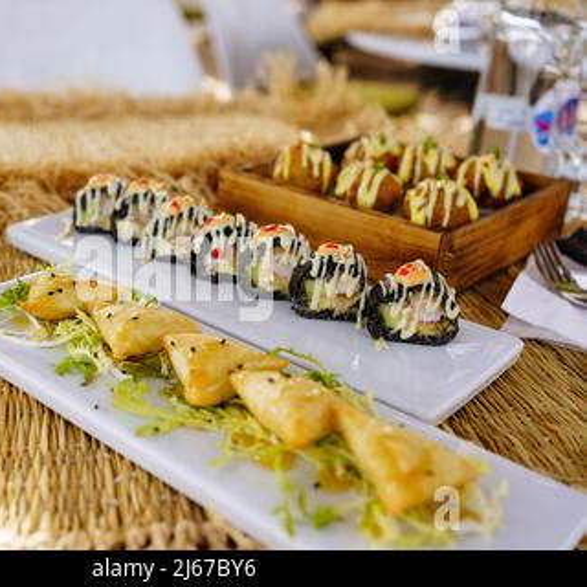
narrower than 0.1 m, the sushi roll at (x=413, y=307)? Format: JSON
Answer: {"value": true}
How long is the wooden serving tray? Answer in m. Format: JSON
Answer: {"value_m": 0.212}
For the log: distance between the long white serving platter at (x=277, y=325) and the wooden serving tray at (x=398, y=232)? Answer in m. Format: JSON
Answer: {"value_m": 0.112}
